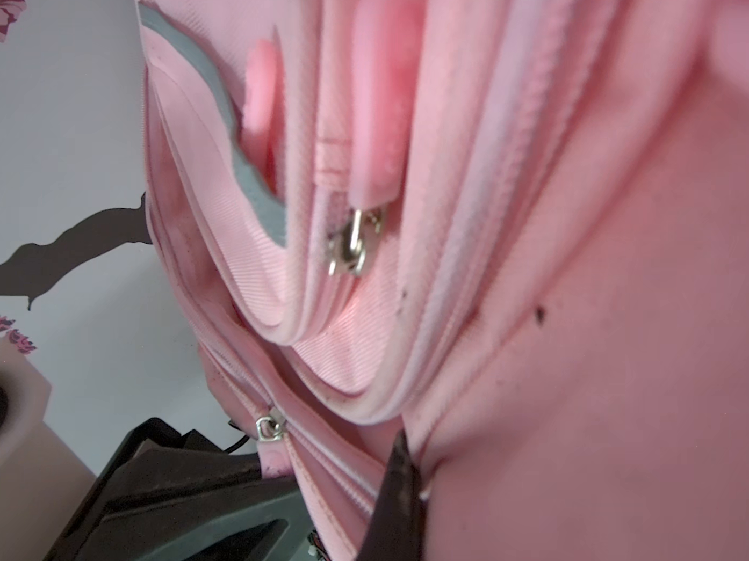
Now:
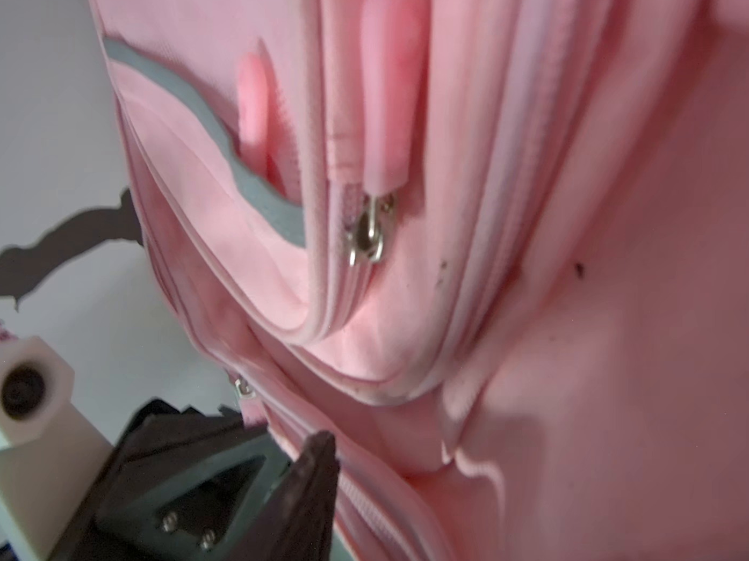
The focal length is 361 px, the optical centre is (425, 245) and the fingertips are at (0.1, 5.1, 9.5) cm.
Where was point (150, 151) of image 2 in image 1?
[169, 118]
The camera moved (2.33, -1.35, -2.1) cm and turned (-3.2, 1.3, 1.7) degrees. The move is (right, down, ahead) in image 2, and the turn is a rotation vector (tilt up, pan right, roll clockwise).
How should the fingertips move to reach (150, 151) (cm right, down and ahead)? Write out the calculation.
Match in image 1: (169, 118)
Lens distortion: small
Corrected for the turn = (169, 118) rotated by (3.2, -1.3, -1.7) degrees = (147, 101)
Shift in y = 101 − 151 = -50 px
Pixels from centre = 101 − 245 = -144 px
Depth = (focal length × move down − pixels from centre × move ahead) / shift = (361 × (-1.35) − (-144) × (-2.1)) / (-50) = (-487.35 − 302.4) / (-50) = -789.75 / (-50) = 15.8 cm
Right of the camera ≈ -12.1 cm
Down from the camera ≈ -3.8 cm
From the fingertips = (right, down, depth) − fingertips = (-12.1, -3.8, 15.8) − (0.1, 5.1, 9.5) = (-12.2, -8.9, 6.3) cm
Between the fingers? no
